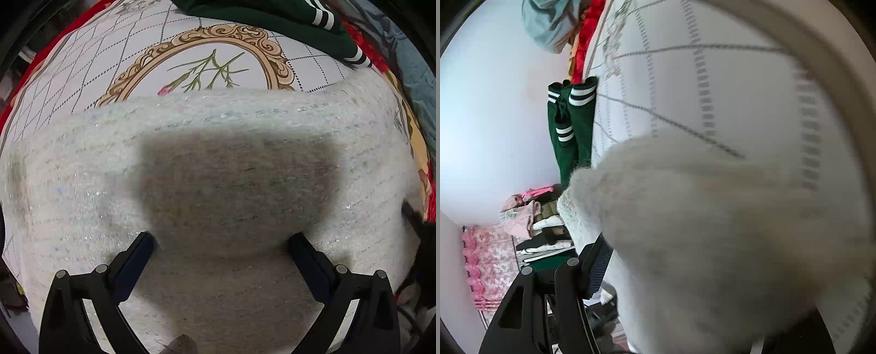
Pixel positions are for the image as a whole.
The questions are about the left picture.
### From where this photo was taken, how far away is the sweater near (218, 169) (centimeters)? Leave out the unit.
9.7

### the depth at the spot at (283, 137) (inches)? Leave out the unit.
4.0

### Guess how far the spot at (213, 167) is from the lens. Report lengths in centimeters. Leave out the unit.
9.7

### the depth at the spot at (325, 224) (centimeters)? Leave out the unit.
10.0

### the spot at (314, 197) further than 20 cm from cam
no

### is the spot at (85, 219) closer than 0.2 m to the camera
yes

